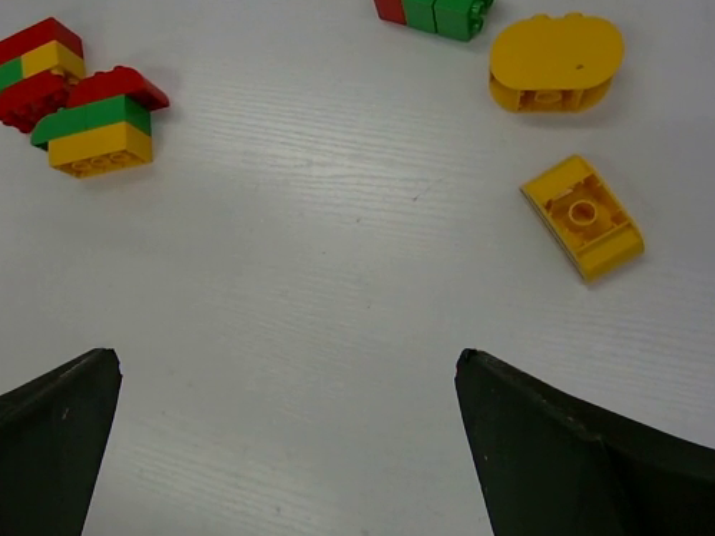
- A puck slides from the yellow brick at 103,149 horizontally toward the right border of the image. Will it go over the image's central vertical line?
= yes
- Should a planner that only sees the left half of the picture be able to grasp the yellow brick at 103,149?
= yes
